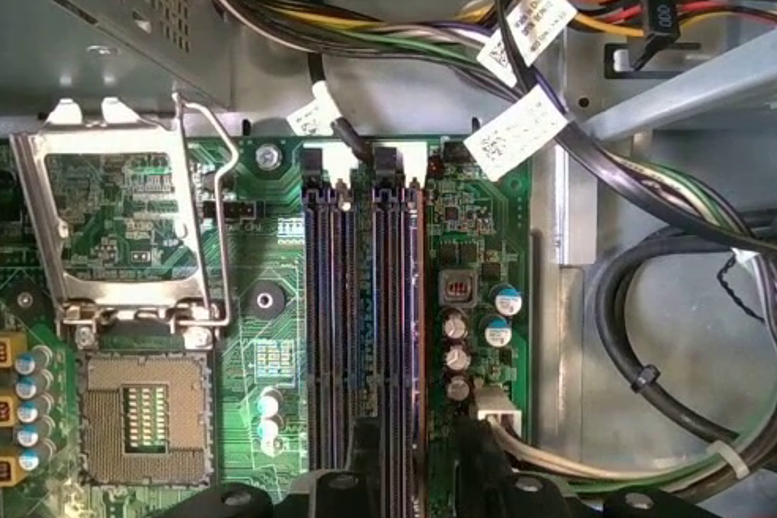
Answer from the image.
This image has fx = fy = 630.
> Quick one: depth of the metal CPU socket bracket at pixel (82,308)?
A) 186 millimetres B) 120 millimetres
A
